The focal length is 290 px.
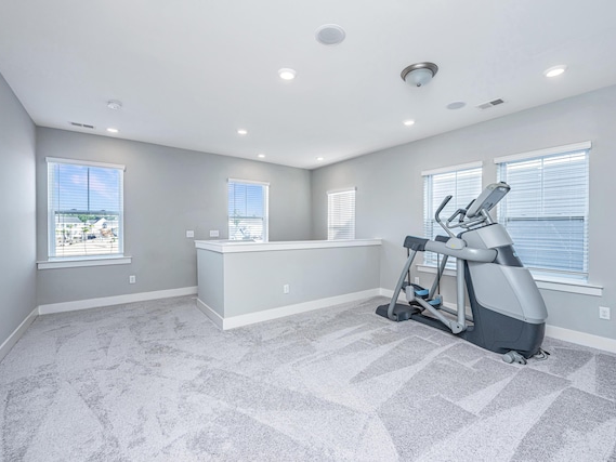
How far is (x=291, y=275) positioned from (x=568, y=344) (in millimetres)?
3178

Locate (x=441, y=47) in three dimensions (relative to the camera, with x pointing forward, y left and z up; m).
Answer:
(2.17, -1.02, 1.40)

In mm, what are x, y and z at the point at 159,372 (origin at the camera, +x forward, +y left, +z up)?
(2480, 1223, -1177)

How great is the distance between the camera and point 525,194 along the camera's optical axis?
10.8ft

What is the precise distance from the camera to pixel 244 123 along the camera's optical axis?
389 centimetres

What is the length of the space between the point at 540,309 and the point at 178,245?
511 centimetres

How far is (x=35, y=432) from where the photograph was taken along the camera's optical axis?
1.80 meters

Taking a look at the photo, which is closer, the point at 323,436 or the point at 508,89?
the point at 323,436

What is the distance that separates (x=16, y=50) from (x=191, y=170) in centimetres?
289

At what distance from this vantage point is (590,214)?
2.79m

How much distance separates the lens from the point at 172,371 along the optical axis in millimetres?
2490

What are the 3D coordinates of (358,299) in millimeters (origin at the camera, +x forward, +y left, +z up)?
(4753, -850, -1121)

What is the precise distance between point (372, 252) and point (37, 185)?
4958 millimetres

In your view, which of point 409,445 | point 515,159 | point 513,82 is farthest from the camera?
point 515,159

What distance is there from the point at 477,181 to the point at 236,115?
3.19 meters

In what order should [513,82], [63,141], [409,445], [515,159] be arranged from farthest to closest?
[63,141] > [515,159] > [513,82] > [409,445]

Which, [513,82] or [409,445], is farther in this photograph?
[513,82]

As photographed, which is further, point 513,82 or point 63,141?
point 63,141

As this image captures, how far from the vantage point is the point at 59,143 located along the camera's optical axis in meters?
4.26

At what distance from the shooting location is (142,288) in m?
4.87

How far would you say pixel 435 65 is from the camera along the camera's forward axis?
2406mm

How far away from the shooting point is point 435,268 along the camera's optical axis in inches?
161

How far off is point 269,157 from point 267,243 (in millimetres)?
2458
